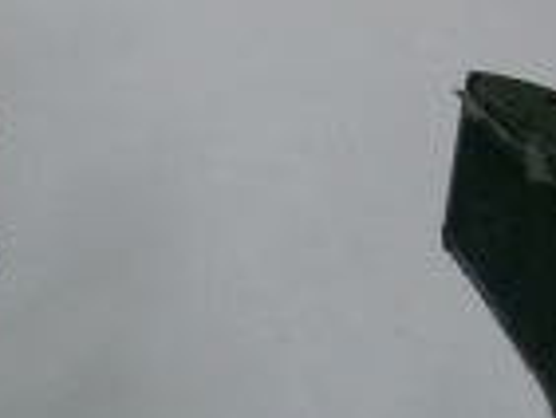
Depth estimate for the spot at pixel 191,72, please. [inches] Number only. 8.4
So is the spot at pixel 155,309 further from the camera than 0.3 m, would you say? no
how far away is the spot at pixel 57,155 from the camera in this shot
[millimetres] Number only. 181
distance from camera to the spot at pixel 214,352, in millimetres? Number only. 168
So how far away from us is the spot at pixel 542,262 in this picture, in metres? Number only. 0.096
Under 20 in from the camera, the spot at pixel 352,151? yes
